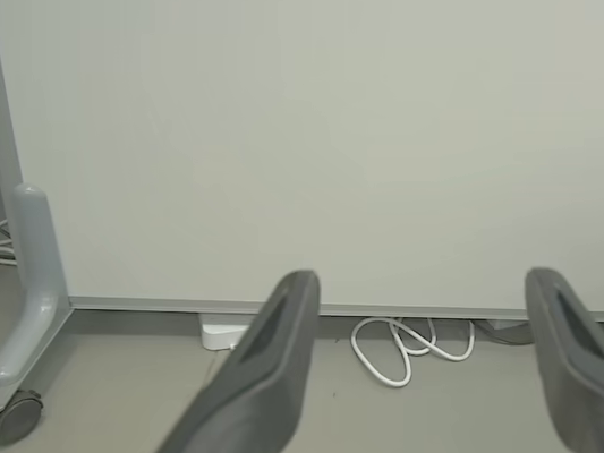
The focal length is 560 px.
For point (238, 411) versus point (251, 230), the deeper object is point (251, 230).
As the crow flies, point (2, 407) to point (268, 377) is 71.8 cm.
The real-world distance between point (162, 79) and point (251, 230) is approximately 21.5 cm.
